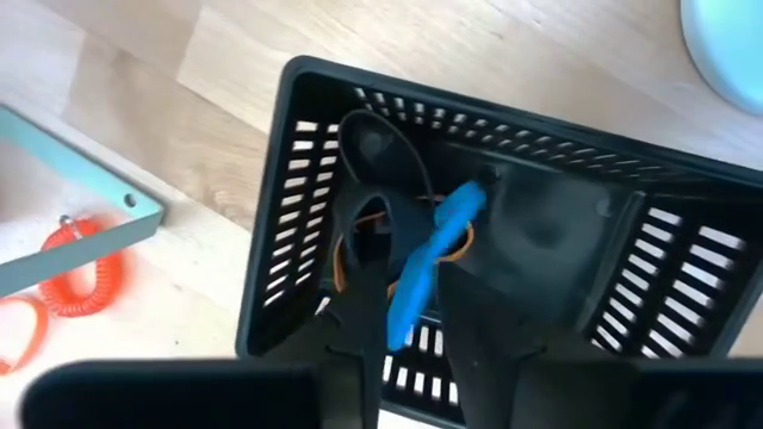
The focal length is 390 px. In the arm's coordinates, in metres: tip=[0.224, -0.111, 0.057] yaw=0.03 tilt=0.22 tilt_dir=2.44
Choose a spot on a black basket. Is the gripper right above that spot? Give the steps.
Black basket: at (513, 227)
Going straight down, the gripper lands at: (425, 240)
Gap right in the picture ≈ 0.038 m
Gap up in the picture ≈ -0.002 m
Picture right, in the arm's axes = (cos(yaw), sin(yaw)) = (cos(0.03), sin(0.03)) = (1.000, 0.030)
Picture up, in the arm's axes = (-sin(yaw), cos(yaw)) = (-0.030, 1.000)
Move = gap right · picture right + gap up · picture up = 0.038 · (1.000, 0.030) + (-0.002) · (-0.030, 1.000) = (0.038, -0.001) m
Target = tip + move = (0.224, -0.111) + (0.038, -0.001) = (0.262, -0.112) m
Length of the move = √(0.038² + (-0.001)²) = 0.038 m
Lined up (within 0.02 m)? 0.038 ≥ 0.02, so no
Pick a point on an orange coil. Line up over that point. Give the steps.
Orange coil: at (78, 280)
Going straight down, the gripper lands at: (425, 240)
Gap right in the picture ≈ -0.191 m
Gap up in the picture ≈ -0.041 m
Picture right, in the arm's axes = (cos(yaw), sin(yaw)) = (cos(0.03), sin(0.03)) = (1.000, 0.030)
Picture up, in the arm's axes = (-sin(yaw), cos(yaw)) = (-0.030, 1.000)
Move = gap right · picture right + gap up · picture up = -0.191 · (1.000, 0.030) + (-0.041) · (-0.030, 1.000) = (-0.190, -0.047) m
Target = tip + move = (0.224, -0.111) + (-0.190, -0.047) = (0.034, -0.158) m
Length of the move = √((-0.190)² + (-0.047)²) = 0.196 m
Lined up before moving (within 0.02 m)? 0.196 ≥ 0.02, so no
